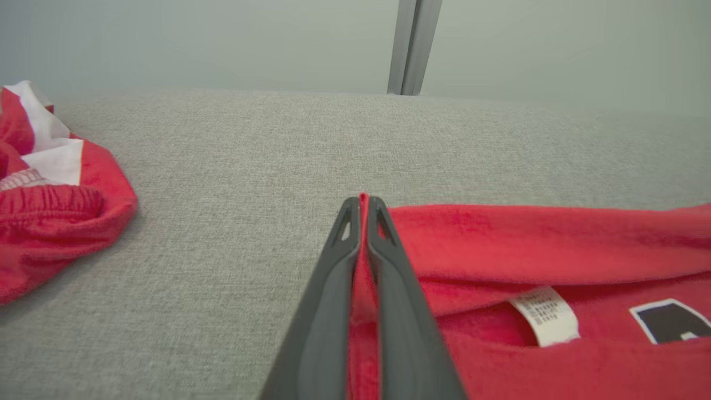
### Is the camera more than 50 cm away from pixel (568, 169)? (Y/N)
N

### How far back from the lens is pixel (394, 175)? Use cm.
about 19.0 cm

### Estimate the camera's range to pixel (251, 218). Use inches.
about 6.2 in

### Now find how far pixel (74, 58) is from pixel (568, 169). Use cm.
about 78.8 cm

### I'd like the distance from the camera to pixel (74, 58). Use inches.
about 18.9 in

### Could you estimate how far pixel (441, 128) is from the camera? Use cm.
about 24.7 cm

